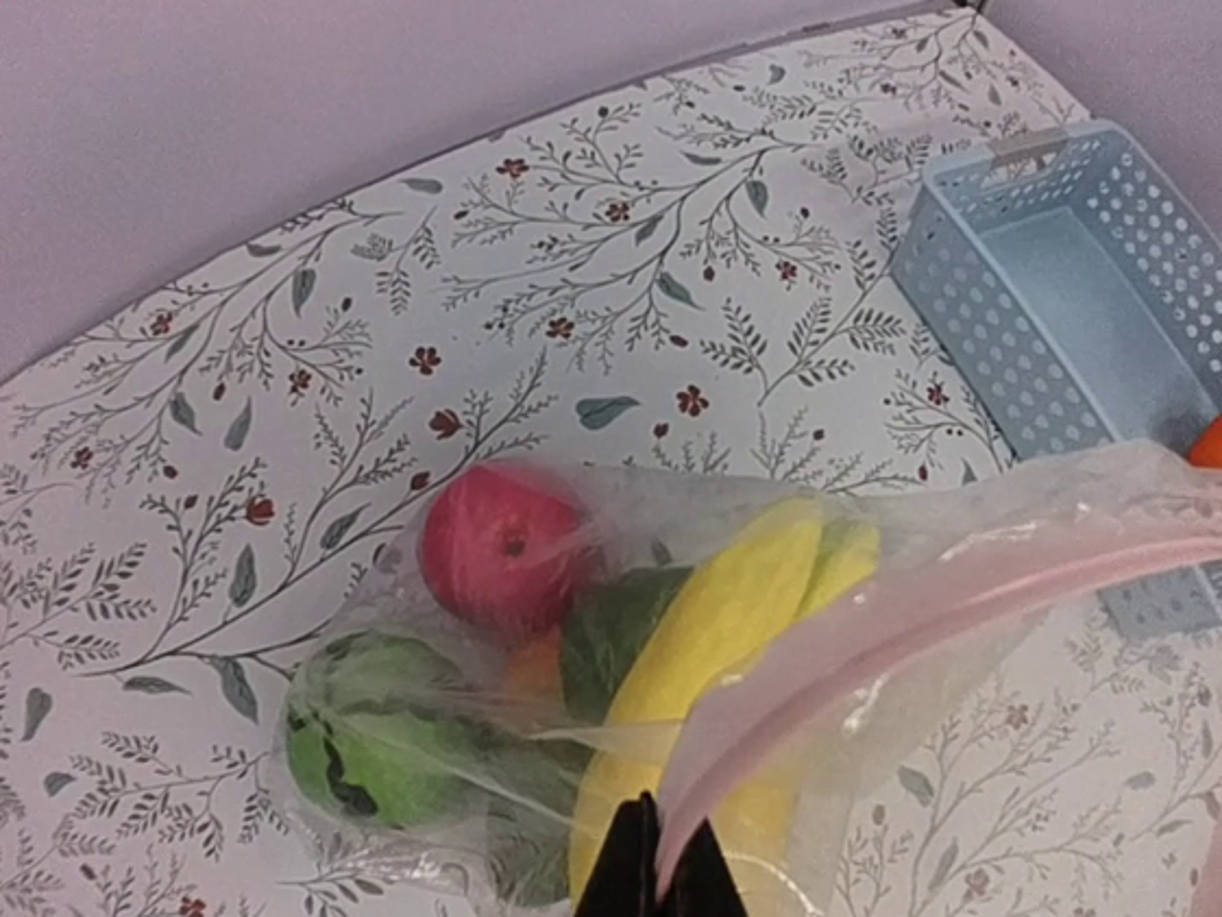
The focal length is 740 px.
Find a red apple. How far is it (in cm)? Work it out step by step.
Position in the image: (506, 547)
Edges: (433, 502), (575, 591)
Apparent size = √((575 - 433)² + (591 - 502)²) = 168 px
Actual size ≈ 6.6 cm
Depth = focal length · actual size / apparent size = 740 · 6.6 / 168 = 29.1 cm
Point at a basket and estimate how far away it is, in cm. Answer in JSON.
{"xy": [1083, 297], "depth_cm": 44.7}
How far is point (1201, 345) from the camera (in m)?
0.423
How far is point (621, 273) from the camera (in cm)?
41.2
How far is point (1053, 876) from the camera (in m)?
0.300
